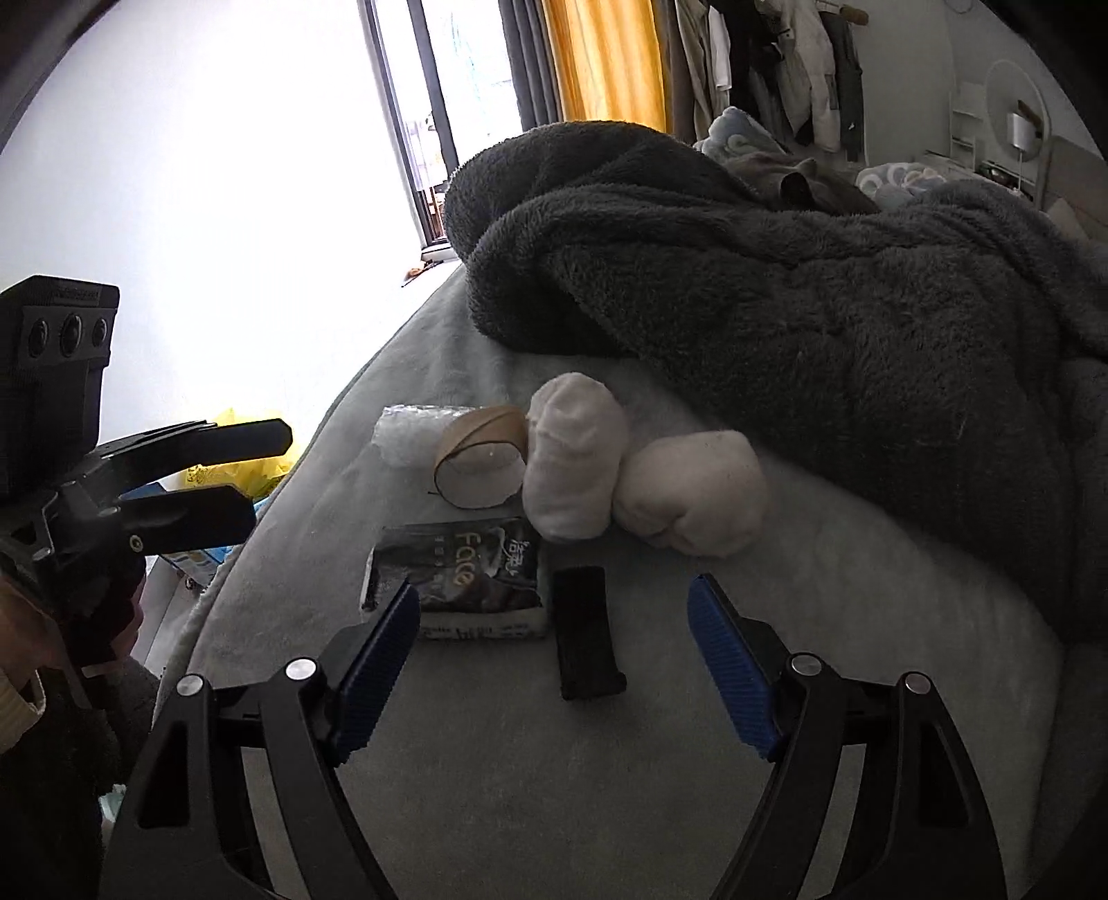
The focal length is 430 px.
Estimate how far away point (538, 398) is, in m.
0.159
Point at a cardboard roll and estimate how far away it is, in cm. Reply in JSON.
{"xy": [482, 464], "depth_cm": 22.1}
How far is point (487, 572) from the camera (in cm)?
15.8
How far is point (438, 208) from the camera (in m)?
2.065
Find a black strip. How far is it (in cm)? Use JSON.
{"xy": [587, 641], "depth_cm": 14.3}
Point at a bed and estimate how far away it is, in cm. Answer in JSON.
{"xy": [485, 797], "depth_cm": 10.8}
